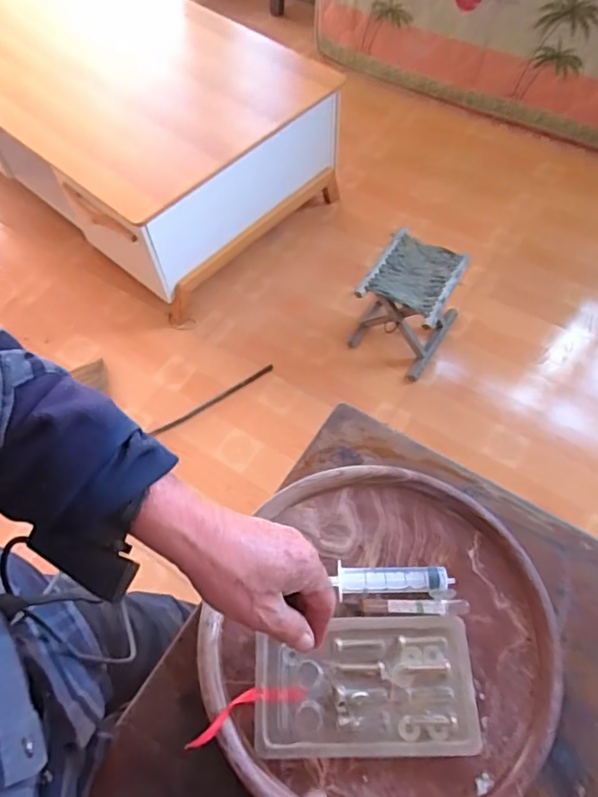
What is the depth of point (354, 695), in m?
0.458
